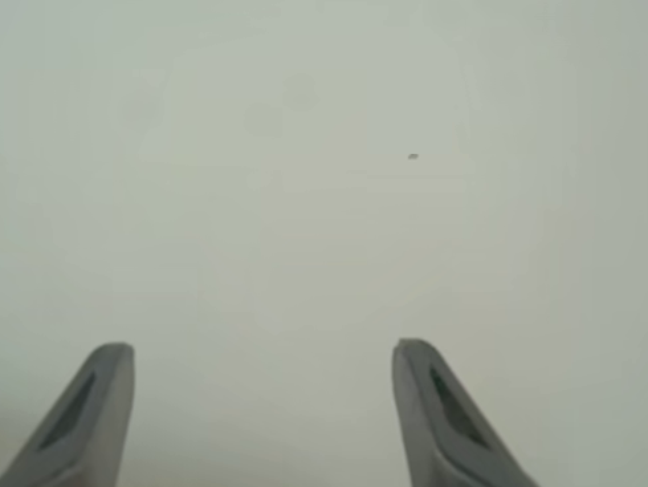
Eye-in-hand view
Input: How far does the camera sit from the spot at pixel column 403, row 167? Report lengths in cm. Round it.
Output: approx. 47 cm
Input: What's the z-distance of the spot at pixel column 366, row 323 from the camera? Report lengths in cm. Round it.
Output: approx. 50 cm
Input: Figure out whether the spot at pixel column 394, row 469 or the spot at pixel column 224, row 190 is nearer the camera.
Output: the spot at pixel column 224, row 190
